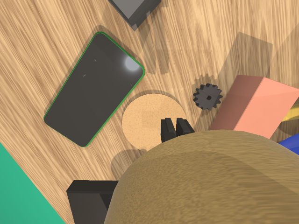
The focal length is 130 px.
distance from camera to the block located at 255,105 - 13.0 centimetres
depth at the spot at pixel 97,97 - 16.4 centimetres
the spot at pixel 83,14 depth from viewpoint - 14.3 centimetres
